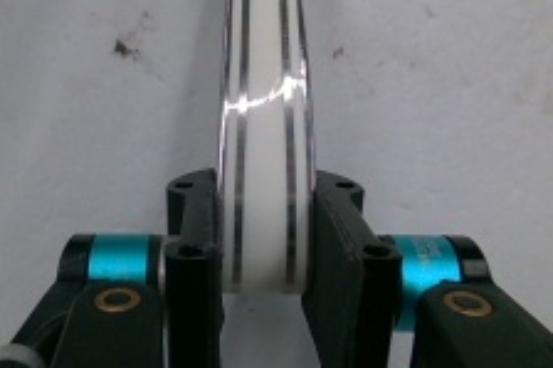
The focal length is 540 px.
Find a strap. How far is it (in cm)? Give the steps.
Position in the image: (260, 142)
Edge pixels: (223, 93), (309, 93)
Size in the image = 309 − 223 = 86 px
Physical size ≈ 1.4 cm
Depth = focal length × physical size / size in the image = 540 × 1.4 / 86 = 8.8 cm
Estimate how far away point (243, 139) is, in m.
0.086
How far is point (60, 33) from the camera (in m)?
0.129
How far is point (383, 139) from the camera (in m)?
0.125
